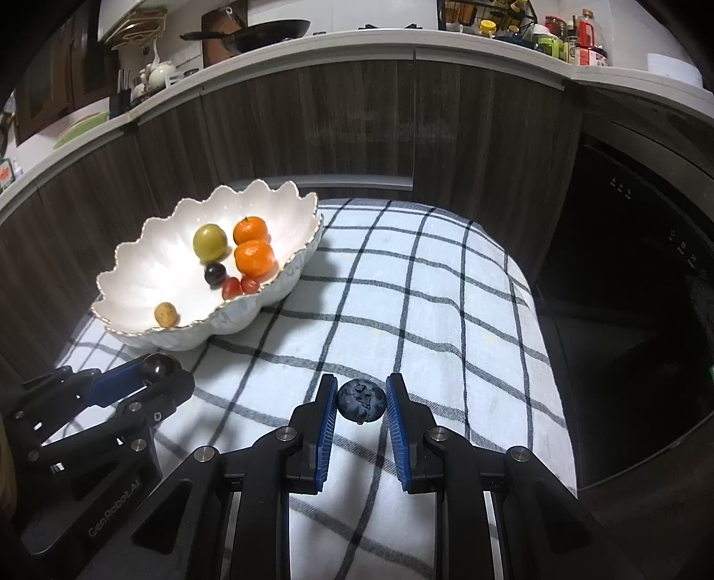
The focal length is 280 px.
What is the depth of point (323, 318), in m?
0.251
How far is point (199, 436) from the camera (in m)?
0.169
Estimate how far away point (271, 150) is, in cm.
63.8
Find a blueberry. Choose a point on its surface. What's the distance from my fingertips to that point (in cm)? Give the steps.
Where the fingertips would meet: at (362, 383), depth ≈ 12.9 cm
Blueberry: at (361, 400), depth ≈ 10.9 cm
Ahead = object depth - fingertip depth = 10.9 - 12.9 = -2.0 cm
Right of the fingertips ≈ -0.1 cm
Down from the fingertips ≈ 0.2 cm
Distance = sqrt(ahead^2 + right^2 + down^2) = sqrt((-2.0)^2 + (-0.1)^2 + 0.2^2) = 2.0 cm
